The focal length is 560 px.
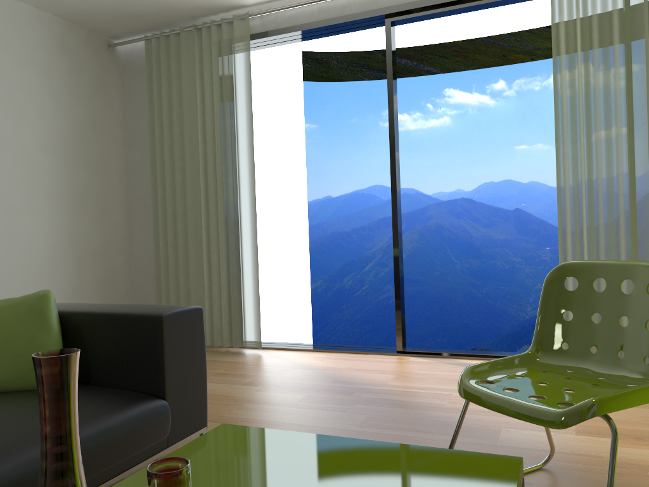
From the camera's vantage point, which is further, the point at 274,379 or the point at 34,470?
the point at 274,379

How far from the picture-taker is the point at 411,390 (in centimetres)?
310

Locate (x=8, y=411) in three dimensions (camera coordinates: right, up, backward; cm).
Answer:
(-94, -50, -168)

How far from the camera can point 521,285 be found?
957 cm

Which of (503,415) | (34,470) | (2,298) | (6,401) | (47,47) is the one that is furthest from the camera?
(47,47)

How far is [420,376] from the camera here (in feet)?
11.1

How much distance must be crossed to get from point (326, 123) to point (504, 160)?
10.5 ft

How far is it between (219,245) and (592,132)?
2.74 metres

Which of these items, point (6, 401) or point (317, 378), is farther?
point (317, 378)

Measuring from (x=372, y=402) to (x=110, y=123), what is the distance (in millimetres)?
3371

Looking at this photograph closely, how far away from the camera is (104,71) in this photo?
187 inches

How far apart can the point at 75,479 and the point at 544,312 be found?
1627 mm

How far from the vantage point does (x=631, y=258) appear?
331 centimetres

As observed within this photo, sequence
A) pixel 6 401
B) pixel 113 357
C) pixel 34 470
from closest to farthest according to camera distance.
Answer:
pixel 34 470 → pixel 6 401 → pixel 113 357

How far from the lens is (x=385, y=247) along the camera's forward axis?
10212 millimetres

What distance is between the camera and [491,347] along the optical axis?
978cm

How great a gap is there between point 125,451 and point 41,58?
11.6 ft

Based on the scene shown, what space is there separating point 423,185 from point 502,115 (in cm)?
177

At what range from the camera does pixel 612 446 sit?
1.35 meters

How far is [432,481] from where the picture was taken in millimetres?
1171

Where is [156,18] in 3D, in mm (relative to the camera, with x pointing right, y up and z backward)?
(-1327, 1771, -4431)

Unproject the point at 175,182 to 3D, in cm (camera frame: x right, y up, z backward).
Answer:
(-123, 50, -463)

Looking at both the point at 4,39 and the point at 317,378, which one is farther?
the point at 4,39
